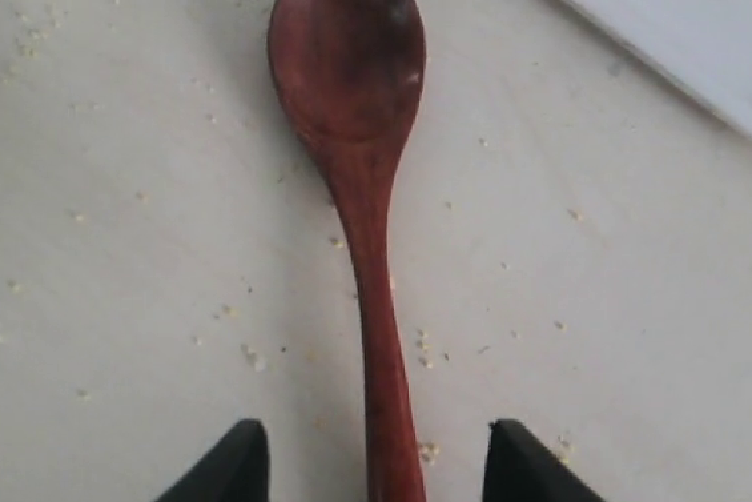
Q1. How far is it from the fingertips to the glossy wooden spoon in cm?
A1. 10.4 centimeters

